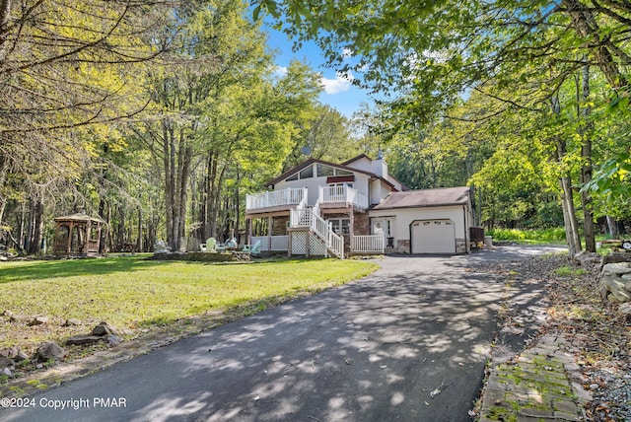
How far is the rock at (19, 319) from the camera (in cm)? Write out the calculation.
Edge pixels: (8, 318), (27, 319)
Real size ~ 28.4 cm
Size in pixels = sqrt((27 - 8)**2 + (319 - 318)**2) = 19 px
Focal length ~ 320 px
Distance from the camera = focal length * real size / size in pixels = 320 * 28.4 / 19 = 478.3 cm
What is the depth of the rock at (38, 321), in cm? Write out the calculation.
Edge pixels: (29, 321), (48, 320)
Real size ~ 26.7 cm
Size in pixels = sqrt((48 - 29)**2 + (321 - 320)**2) = 19 px
Distance from the camera = focal length * real size / size in pixels = 320 * 26.7 / 19 = 449.7 cm
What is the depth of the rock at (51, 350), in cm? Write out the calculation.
Edge pixels: (36, 354), (66, 351)
Real size ~ 31.3 cm
Size in pixels = sqrt((66 - 36)**2 + (354 - 351)**2) = 30 px
Distance from the camera = focal length * real size / size in pixels = 320 * 31.3 / 30 = 333.9 cm
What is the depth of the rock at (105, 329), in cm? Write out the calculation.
Edge pixels: (91, 333), (116, 330)
Real size ~ 32.6 cm
Size in pixels = sqrt((116 - 91)**2 + (333 - 330)**2) = 25 px
Distance from the camera = focal length * real size / size in pixels = 320 * 32.6 / 25 = 417.3 cm
